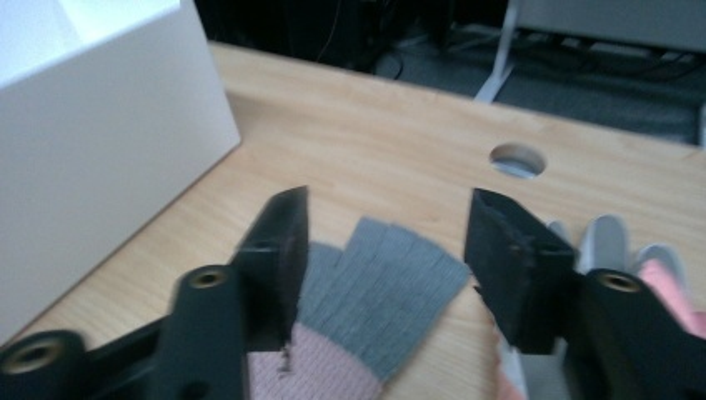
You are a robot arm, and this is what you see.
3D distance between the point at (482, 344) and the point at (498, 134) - 224 millimeters.
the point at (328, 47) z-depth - 1483 millimeters.
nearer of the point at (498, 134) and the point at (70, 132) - The point at (70, 132).
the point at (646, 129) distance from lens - 1269 millimeters.
